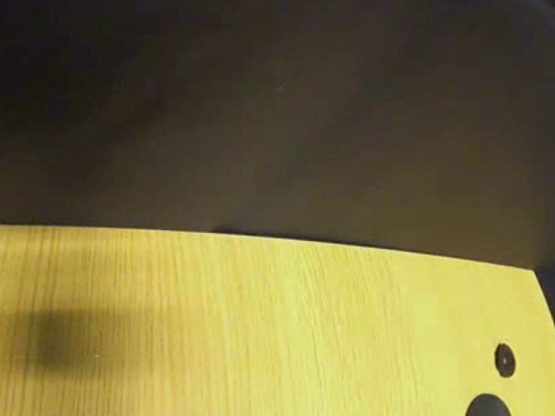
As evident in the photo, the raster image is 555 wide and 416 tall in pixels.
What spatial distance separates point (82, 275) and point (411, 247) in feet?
0.773

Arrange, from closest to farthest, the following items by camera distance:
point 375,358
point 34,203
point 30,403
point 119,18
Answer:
point 119,18 → point 30,403 → point 34,203 → point 375,358

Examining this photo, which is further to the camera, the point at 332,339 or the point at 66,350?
the point at 332,339

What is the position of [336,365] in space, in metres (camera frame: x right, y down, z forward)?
(0.040, 0.095, 0.235)

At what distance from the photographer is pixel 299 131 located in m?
0.192

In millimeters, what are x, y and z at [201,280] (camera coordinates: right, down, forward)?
(-44, 48, 244)

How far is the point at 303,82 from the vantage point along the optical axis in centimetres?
16.6

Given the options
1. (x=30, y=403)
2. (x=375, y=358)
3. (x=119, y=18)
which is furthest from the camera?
(x=375, y=358)

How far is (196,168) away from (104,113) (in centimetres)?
5.8

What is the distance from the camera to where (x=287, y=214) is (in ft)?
0.851

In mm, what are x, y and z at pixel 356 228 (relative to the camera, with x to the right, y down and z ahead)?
(52, 12, 282)

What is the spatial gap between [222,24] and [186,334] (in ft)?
0.553

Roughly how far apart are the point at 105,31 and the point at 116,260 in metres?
0.153

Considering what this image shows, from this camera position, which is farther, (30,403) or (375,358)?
(375,358)

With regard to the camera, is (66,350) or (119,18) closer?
(119,18)

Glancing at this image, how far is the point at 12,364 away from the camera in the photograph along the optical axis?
0.165 meters

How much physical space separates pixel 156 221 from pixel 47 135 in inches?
3.86

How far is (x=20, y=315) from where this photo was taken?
185mm

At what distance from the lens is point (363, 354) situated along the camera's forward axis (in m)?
0.249

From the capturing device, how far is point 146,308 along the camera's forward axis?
0.216 m

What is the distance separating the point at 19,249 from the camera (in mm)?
214

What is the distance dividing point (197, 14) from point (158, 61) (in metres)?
0.027

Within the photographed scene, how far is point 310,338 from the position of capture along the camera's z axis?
0.242m
